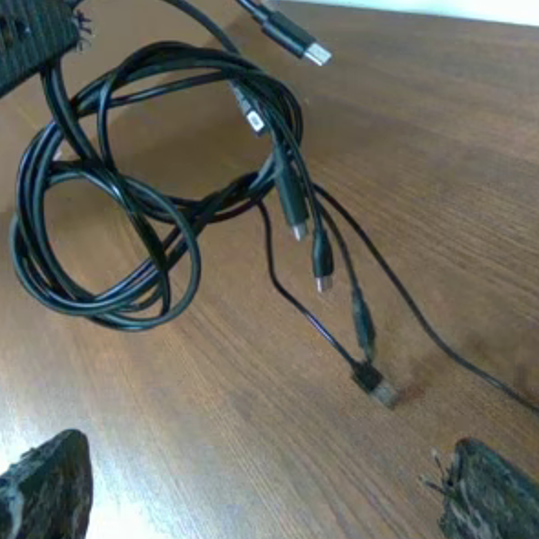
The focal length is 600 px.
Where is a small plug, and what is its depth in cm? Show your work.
Position in the image: (379, 388)
Edge pixels: (355, 365), (394, 404)
Apparent size = √((394 − 355)² + (404 − 365)²) = 55 px
True size ≈ 3.6 cm
Distance = focal length × true size / apparent size = 600 × 3.6 / 55 = 39.3 cm
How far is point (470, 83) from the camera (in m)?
0.537
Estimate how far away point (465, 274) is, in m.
0.396
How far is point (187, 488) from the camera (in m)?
0.391
